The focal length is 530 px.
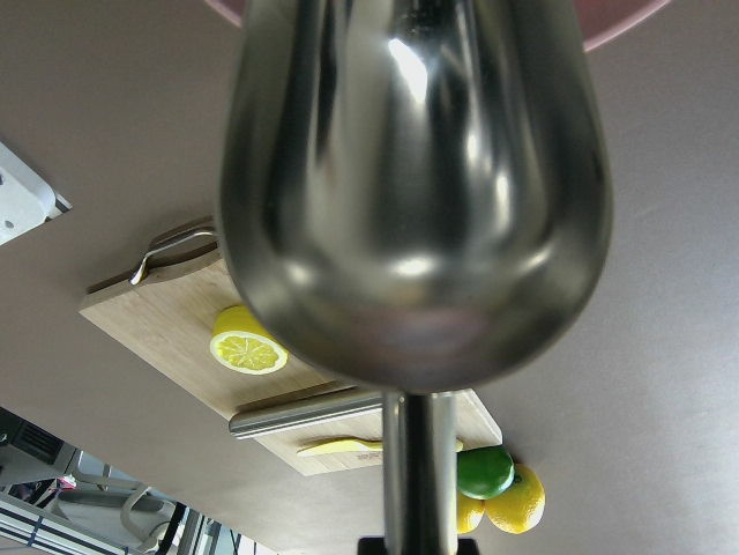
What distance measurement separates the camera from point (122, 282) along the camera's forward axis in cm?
40.8

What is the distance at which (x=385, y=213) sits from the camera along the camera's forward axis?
83mm

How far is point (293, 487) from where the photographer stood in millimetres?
696

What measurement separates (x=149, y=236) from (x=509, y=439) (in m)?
0.402

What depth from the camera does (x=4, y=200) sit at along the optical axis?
1.132ft

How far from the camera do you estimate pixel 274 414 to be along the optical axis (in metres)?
0.486

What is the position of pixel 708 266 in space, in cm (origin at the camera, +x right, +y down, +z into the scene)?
(22.8, -0.6, 35.9)

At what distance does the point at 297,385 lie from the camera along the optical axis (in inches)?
18.77

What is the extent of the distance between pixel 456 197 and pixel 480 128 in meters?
0.011

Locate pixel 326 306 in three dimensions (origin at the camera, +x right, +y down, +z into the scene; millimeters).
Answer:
(-8, 5, 91)

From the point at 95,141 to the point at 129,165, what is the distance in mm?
23

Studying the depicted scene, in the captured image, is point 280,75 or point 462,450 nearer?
point 280,75

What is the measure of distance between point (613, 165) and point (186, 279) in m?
0.290

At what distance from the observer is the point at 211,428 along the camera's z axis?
1.931ft

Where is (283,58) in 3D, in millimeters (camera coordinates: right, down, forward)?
(-15, -36, 89)

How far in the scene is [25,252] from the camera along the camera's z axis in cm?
40.3

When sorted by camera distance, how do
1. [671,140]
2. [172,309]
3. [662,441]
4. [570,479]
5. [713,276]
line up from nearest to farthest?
[671,140]
[713,276]
[172,309]
[662,441]
[570,479]

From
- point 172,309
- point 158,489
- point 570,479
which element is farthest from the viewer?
point 158,489

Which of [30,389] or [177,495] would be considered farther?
[177,495]

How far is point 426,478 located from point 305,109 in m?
0.067

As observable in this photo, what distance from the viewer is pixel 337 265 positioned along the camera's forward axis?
0.087 m

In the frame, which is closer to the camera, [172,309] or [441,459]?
[441,459]

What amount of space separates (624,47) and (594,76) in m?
0.018
